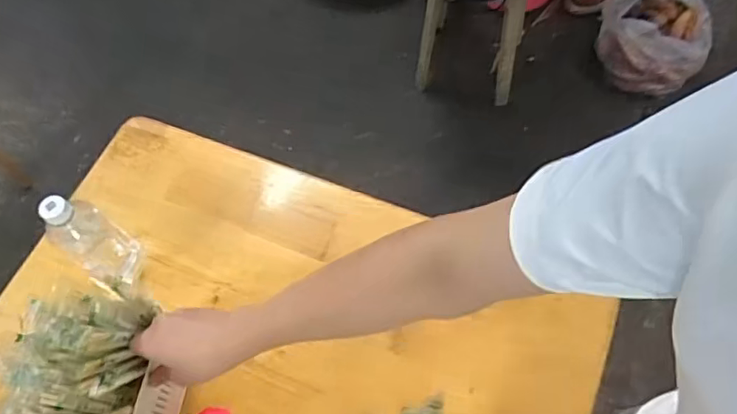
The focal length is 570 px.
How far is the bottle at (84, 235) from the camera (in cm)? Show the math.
Opposite edges: (40, 202), (138, 279)
Physical span ≈ 15.5 cm
Apparent span = √((138 - 40)² + (279 - 202)²) = 125 px
Distance = focal length · physical span / apparent span = 570 · 15.5 / 125 = 70.7 cm
